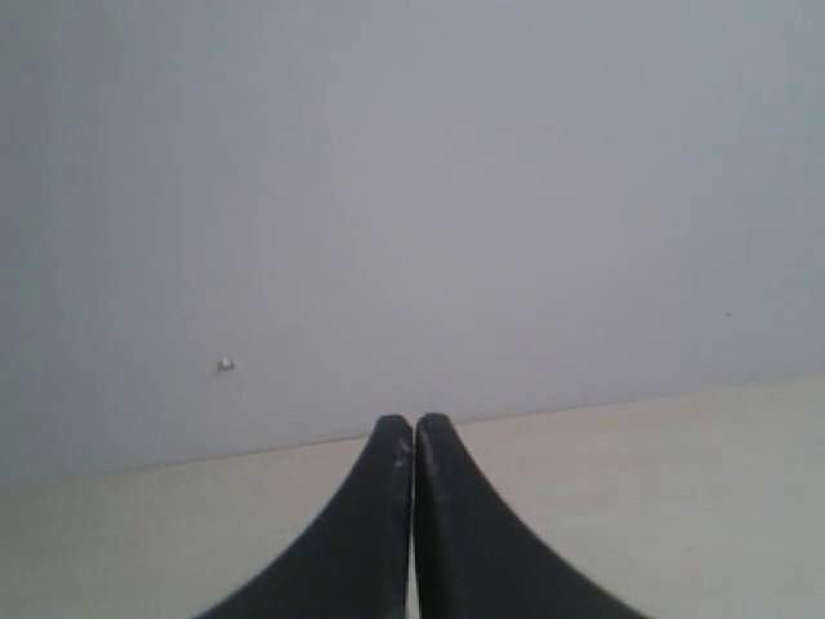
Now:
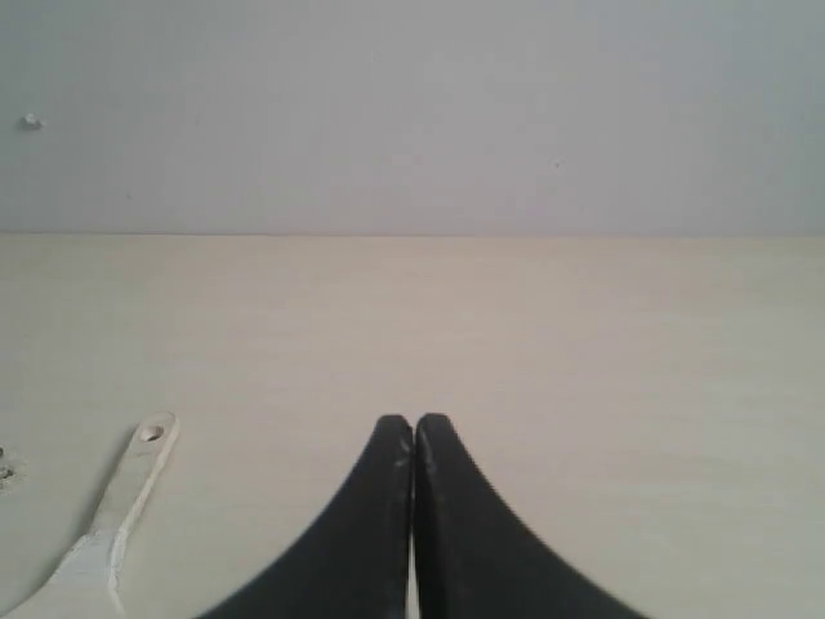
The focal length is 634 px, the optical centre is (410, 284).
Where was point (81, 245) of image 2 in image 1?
[287, 465]
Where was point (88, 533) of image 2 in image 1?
out of view
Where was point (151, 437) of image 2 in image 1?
out of view
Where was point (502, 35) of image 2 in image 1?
[644, 211]
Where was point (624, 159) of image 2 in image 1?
[811, 298]
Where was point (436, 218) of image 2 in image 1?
[612, 386]
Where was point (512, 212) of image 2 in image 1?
[694, 368]
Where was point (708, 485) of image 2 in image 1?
out of view
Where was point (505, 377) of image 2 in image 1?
[740, 602]
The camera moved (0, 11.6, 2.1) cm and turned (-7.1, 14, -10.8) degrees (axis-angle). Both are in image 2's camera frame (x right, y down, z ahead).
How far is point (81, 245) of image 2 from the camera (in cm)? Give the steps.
In image 1: (287, 465)
Lens distortion: small
Corrected for the turn = (287, 465) rotated by (7.1, -14, 10.8) degrees = (94, 352)
Shift in y = 352 − 245 = 107 px
Pixels from centre = 352 − 284 = 68 px
Depth = (focal length × move down − pixels from centre × move ahead) ÷ shift = (634 × 11.6 − 68 × 2.1) ÷ 107 = (7354.4 − 142.8) ÷ 107 = 7211.6 ÷ 107 = 67.4 cm
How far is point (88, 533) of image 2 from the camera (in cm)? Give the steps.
In image 1: out of view, so can't triangulate
Estimated depth ≈ 34.7 cm
